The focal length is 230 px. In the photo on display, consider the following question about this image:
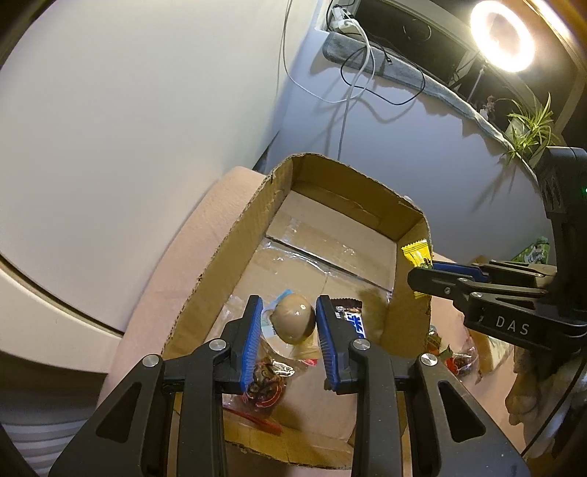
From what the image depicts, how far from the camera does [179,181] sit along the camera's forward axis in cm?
20.2

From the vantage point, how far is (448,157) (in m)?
0.492

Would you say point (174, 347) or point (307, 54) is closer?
point (174, 347)

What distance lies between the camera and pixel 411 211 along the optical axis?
228mm

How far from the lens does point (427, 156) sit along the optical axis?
0.520 meters

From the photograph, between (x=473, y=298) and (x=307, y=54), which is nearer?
(x=473, y=298)

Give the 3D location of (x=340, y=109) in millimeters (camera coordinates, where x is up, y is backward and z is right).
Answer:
(355, -508, 135)

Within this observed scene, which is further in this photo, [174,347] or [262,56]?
[262,56]

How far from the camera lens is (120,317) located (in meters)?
0.155

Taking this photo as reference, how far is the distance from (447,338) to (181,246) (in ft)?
1.100

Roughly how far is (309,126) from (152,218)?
1.760 feet

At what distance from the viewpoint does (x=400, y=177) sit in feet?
1.993

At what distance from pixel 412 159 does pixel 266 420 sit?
2.211ft

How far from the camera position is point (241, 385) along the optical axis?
0.064 meters

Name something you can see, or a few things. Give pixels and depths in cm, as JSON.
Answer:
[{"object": "wrapped brown egg", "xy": [294, 318], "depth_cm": 10.9}, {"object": "cardboard box", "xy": [228, 253], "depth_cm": 16.2}]

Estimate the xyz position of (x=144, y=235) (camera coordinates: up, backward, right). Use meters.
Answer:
(0.008, -0.170, -0.128)

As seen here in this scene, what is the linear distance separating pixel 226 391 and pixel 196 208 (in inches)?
8.78

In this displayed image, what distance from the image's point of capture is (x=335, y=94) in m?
0.478
